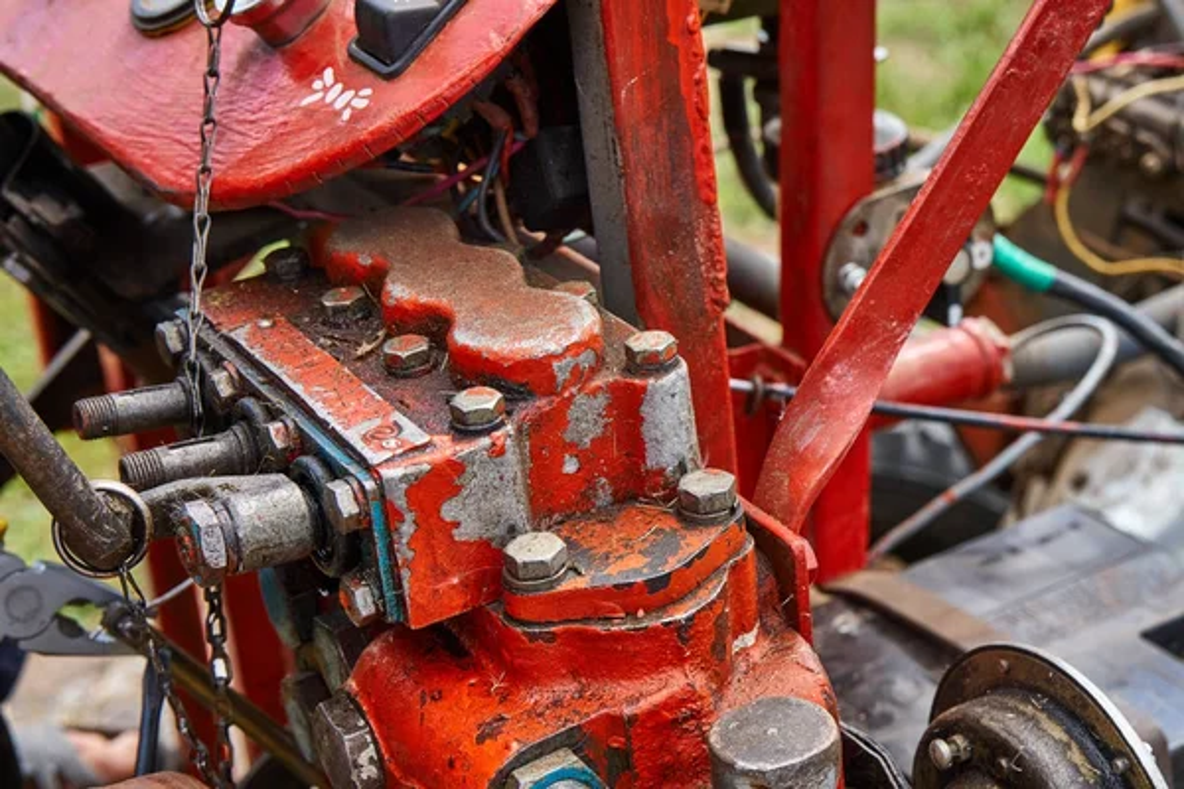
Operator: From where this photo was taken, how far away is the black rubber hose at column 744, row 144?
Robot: 1788 mm.
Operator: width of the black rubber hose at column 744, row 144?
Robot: 21 mm.
